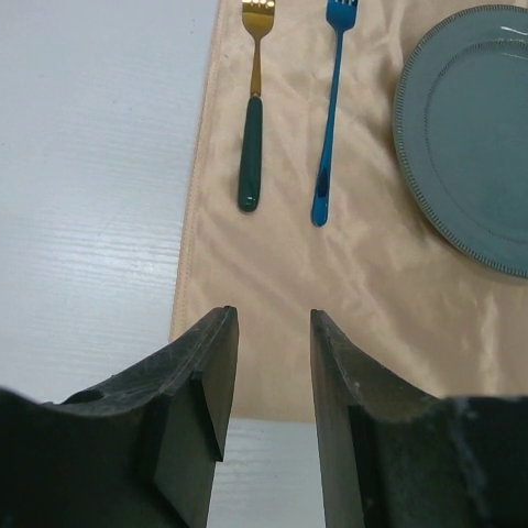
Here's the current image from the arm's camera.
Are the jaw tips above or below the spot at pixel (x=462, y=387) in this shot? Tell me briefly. The jaw tips appear above the spot at pixel (x=462, y=387) in the shot.
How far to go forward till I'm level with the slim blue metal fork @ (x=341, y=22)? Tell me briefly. It's 27 cm.
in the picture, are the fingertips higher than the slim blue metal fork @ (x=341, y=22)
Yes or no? No.
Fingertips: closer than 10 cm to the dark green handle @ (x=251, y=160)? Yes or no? no
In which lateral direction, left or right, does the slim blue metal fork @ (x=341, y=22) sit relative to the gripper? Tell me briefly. Right, judging by the image.
